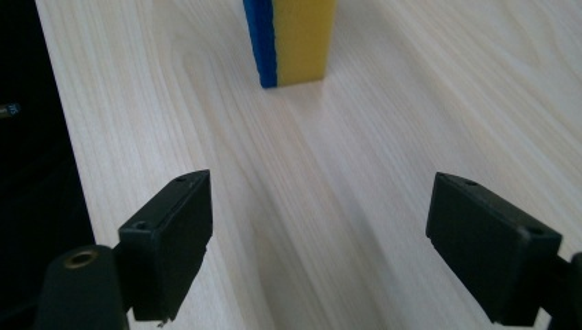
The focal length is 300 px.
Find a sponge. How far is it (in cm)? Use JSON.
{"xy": [290, 24], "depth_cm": 12.3}
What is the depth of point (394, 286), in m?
0.127
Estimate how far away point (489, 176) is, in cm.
14.2
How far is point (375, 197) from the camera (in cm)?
13.9
